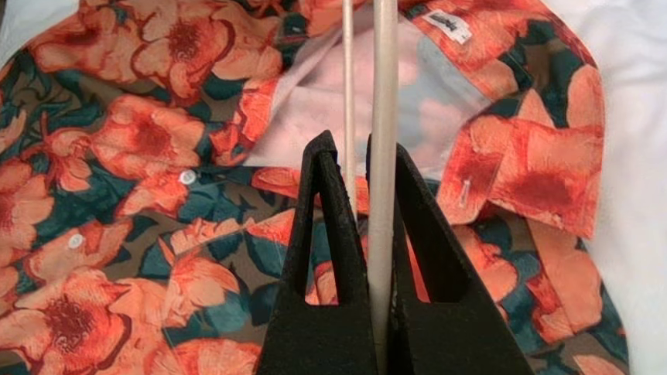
<question>Say the depth of pixel (x=117, y=44). (Unit: cm)</question>
<answer>44.6 cm.</answer>
<question>What's the camera's distance to pixel (x=207, y=271) in cm?</question>
<answer>32.5 cm.</answer>
<question>Estimate depth: pixel (x=23, y=261). (Unit: cm)</question>
<answer>37.1 cm.</answer>
<question>Pixel (x=125, y=193) vs pixel (x=124, y=78): is the first one farther from the camera? (Y/N)</question>
<answer>N.</answer>
<question>Pixel (x=117, y=44) and pixel (x=207, y=271): distance in cm?</question>
<answer>25.3 cm.</answer>
